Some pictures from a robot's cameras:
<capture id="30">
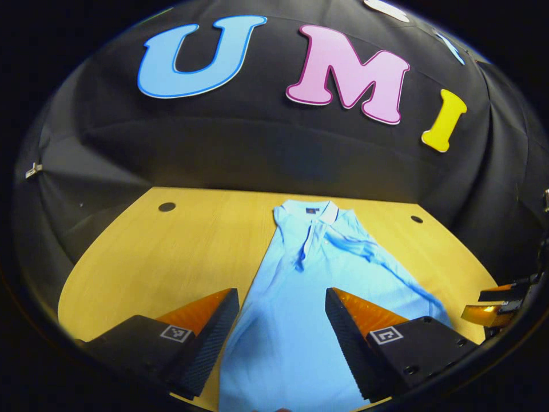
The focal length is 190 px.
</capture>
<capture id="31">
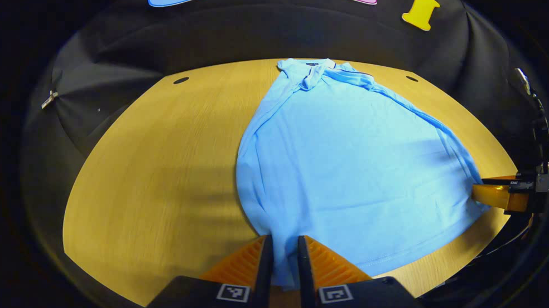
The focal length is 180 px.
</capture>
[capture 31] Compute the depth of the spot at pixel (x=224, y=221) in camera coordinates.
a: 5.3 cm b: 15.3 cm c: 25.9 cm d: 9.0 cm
b
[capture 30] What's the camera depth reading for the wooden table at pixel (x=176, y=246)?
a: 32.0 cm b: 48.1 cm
a
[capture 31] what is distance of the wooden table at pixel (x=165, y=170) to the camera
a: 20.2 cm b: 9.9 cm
a
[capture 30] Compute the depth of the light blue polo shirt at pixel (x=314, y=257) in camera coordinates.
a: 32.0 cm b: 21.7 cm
a
